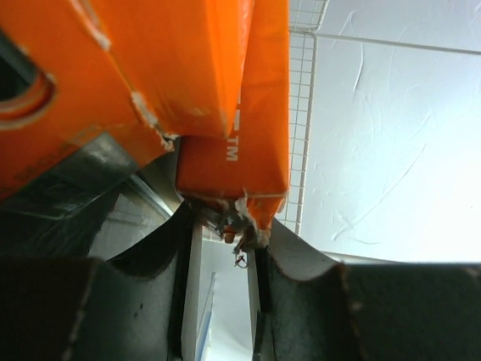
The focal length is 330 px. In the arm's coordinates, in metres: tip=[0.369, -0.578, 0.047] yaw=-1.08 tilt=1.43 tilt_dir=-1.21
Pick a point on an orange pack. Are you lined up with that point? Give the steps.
Orange pack: at (241, 170)
Spot straight below the gripper: (164, 193)
Gap right in the picture ≈ -0.021 m (measured in the arm's xy plane; from this camera angle, the point appears right of the landing spot)
Gap up in the picture ≈ 0.063 m
Picture right, in the arm's axes = (cos(yaw), sin(yaw)) = (cos(-1.08), sin(-1.08)) = (0.471, -0.882)
Picture up, in the arm's axes = (-sin(yaw), cos(yaw)) = (0.882, 0.471)
Move = gap right · picture right + gap up · picture up = -0.021 · (0.471, -0.882) + 0.063 · (0.882, 0.471) = (0.046, 0.048) m
Goal = tip + move = (0.369, -0.578) + (0.046, 0.048) = (0.415, -0.530) m
Length of the move = √(0.046² + 0.048²) = 0.066 m
Lined up (within 0.02 m)? 0.066 ≥ 0.02, so no
